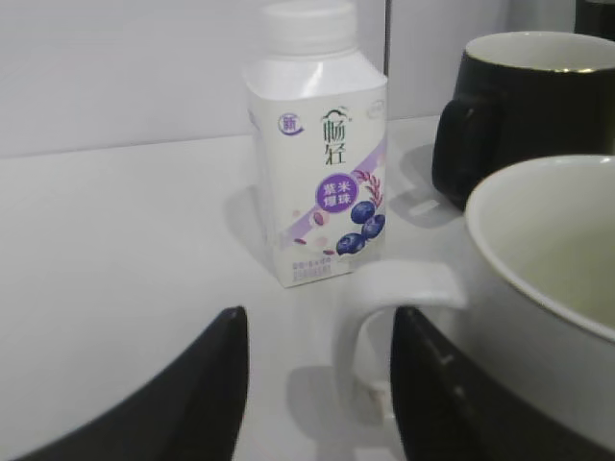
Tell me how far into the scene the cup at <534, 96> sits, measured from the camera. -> 22.7 cm.
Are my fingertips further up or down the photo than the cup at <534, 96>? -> Down.
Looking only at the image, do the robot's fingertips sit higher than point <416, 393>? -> Yes.
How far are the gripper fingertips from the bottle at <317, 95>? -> 10.1 cm.
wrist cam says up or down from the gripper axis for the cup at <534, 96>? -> Up.
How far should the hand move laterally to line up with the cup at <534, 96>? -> Right: 10.5 cm.
